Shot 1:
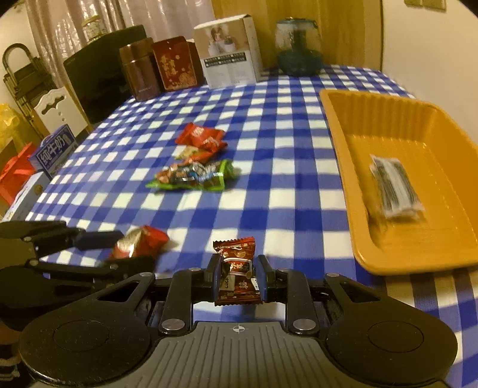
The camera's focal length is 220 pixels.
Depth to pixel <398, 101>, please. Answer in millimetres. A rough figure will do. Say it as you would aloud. two hundred thirty-eight millimetres
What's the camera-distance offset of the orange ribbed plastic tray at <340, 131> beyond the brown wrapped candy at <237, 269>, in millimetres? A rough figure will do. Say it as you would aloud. sixty-one millimetres
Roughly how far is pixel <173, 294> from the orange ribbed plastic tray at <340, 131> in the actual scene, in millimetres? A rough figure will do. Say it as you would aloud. two hundred four millimetres
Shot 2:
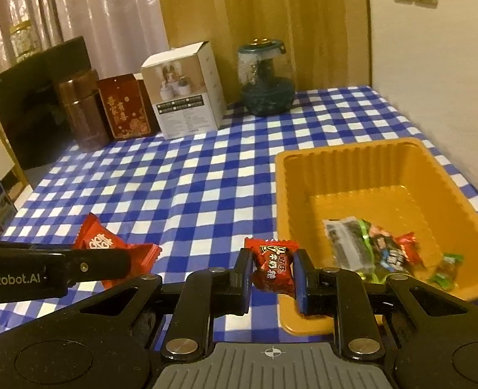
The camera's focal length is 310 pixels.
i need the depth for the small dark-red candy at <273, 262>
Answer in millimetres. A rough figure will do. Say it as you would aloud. one hundred thirty-seven millimetres
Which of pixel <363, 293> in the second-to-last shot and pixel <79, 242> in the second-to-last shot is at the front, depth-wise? pixel <363, 293> in the second-to-last shot
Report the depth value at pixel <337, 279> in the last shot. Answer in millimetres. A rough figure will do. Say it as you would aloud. eighty-seven millimetres
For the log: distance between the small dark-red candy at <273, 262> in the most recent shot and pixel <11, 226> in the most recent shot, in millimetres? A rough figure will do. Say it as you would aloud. six hundred thirty-seven millimetres
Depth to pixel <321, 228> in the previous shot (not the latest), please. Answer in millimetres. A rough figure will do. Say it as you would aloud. two hundred two millimetres
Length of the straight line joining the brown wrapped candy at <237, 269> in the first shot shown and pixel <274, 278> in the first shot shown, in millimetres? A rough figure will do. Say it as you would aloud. thirty-nine millimetres
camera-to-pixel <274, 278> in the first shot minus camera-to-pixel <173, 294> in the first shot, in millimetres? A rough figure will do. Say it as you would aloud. twenty-six millimetres
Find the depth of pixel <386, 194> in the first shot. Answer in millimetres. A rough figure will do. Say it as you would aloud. one hundred ninety-one millimetres
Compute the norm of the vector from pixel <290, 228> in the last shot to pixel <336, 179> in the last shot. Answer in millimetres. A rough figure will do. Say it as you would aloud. one hundred fifty-four millimetres
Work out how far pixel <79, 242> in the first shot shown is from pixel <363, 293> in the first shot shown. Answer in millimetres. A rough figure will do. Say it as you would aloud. two hundred eighteen millimetres
